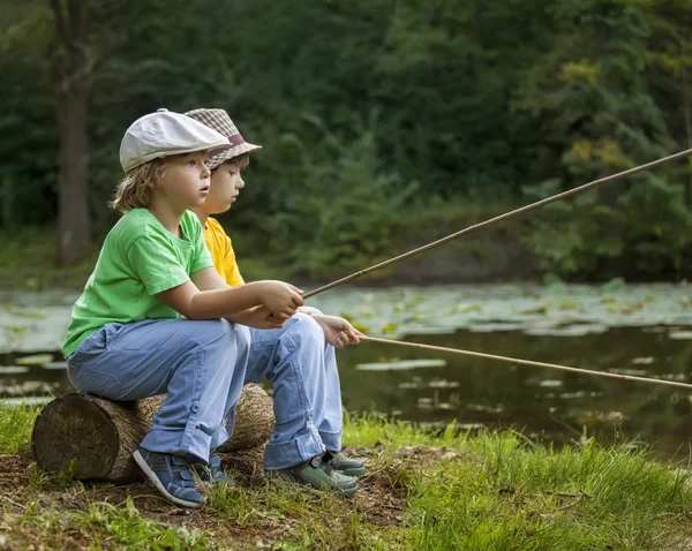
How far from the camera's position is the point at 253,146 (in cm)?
688

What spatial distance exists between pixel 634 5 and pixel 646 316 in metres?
6.25

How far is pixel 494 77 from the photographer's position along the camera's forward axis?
27043 mm

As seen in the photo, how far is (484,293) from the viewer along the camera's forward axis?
20974mm

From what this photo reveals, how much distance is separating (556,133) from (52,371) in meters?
14.5

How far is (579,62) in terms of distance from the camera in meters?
23.3

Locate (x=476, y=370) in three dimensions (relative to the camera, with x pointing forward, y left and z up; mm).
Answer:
(13470, -789, -573)

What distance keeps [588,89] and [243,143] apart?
53.4 feet

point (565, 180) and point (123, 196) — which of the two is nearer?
point (123, 196)

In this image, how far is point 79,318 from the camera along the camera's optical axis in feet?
20.5

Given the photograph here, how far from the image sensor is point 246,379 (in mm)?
6720

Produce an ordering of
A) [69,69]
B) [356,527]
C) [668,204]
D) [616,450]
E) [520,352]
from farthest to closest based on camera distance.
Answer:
[69,69] > [668,204] > [520,352] > [616,450] > [356,527]

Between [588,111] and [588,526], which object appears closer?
[588,526]

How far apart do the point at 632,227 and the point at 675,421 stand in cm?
1315

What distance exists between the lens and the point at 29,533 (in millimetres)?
5084

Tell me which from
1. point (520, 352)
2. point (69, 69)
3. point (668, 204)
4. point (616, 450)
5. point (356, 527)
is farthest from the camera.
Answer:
point (69, 69)

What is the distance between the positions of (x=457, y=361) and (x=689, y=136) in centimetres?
1024

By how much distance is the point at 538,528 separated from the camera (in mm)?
5749

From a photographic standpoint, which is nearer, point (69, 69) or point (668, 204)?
point (668, 204)

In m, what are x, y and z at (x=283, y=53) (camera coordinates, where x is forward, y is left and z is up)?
(31.06, 0.87, 3.09)

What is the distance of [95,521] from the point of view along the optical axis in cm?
533

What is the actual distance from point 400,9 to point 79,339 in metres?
21.5

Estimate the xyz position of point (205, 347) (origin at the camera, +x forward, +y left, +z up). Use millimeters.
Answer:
(5935, 372, -191)
